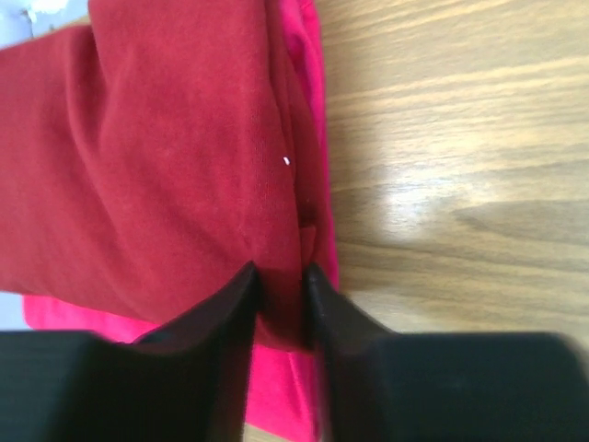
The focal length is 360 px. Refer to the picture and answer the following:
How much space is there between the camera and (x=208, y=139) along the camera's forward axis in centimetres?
15.2

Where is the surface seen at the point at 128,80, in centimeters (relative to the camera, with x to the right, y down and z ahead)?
(-7.9, -6.8, 16.8)

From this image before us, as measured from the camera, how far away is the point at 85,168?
186mm

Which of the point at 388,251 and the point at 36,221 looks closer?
the point at 388,251

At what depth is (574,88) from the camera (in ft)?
0.41

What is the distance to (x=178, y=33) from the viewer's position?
0.16 meters

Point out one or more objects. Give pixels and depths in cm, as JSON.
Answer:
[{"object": "pink shirt", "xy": [276, 387], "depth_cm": 17.2}]

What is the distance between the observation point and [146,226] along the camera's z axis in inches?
6.49

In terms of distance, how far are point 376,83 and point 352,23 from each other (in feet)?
0.10

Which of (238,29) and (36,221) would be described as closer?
(238,29)

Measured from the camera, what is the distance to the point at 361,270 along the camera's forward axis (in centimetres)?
17.3

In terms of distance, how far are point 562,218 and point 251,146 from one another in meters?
0.12

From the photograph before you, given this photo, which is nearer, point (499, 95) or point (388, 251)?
point (499, 95)

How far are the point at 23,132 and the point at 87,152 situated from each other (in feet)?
0.20

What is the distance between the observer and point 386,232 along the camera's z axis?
0.17m

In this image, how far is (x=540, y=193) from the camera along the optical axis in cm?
13.4

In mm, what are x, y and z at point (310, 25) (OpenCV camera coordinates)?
(6, -91, 164)

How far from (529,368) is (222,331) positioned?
64 mm
